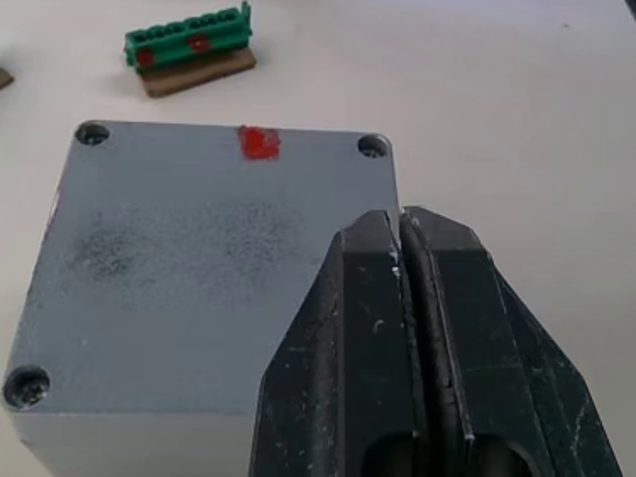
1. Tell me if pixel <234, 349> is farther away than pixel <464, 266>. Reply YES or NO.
YES
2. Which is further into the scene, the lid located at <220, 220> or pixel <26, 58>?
pixel <26, 58>
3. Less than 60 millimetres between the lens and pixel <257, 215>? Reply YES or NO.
NO
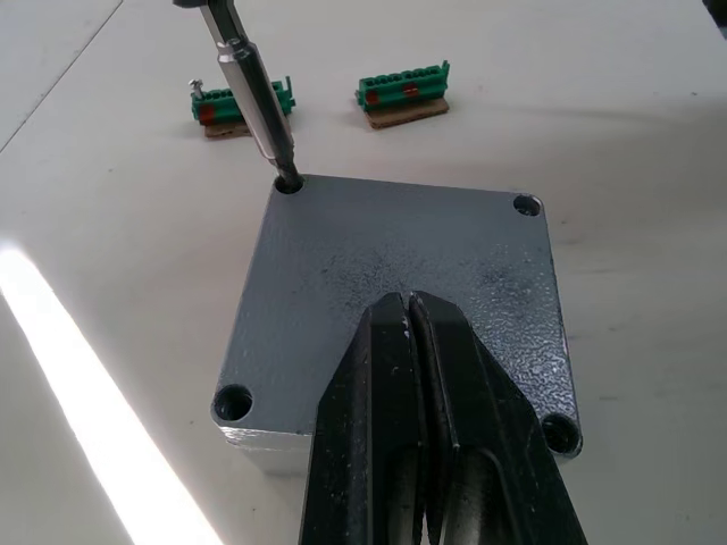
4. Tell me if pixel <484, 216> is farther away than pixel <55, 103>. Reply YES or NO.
NO
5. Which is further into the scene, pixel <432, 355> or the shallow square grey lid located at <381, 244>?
the shallow square grey lid located at <381, 244>
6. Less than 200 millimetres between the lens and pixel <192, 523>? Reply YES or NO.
YES
